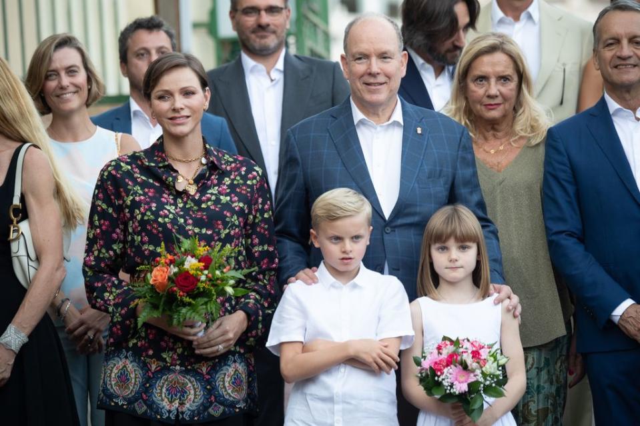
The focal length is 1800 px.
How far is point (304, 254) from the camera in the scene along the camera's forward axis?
9.20m

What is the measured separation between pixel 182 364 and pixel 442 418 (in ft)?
4.12

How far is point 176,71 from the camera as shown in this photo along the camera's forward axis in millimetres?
8720

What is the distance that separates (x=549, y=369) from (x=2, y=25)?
7.38 metres

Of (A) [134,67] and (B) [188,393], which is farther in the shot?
(A) [134,67]

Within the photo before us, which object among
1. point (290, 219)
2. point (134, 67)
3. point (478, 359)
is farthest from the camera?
point (134, 67)

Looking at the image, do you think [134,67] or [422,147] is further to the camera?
[134,67]

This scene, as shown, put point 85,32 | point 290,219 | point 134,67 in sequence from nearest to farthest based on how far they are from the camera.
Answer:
point 290,219
point 134,67
point 85,32

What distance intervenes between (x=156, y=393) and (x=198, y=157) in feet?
4.15

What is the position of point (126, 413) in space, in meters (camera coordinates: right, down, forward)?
(-0.88, 0.91, 8.17)

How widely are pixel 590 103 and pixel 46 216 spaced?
162 inches

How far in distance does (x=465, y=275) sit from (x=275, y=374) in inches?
84.9

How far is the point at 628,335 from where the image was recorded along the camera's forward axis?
29.9 ft

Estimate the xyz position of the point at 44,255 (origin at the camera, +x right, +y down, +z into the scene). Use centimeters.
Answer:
(-134, 20, 877)

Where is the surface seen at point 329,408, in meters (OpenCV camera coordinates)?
(0.04, 0.89, 8.17)

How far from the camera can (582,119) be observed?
9.76m

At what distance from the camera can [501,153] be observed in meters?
9.99

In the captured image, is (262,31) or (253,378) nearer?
(253,378)

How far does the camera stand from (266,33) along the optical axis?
470 inches

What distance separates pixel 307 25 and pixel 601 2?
50363 mm

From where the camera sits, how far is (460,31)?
11587 millimetres

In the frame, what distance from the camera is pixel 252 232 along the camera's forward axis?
869cm

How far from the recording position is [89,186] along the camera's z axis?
10143 mm
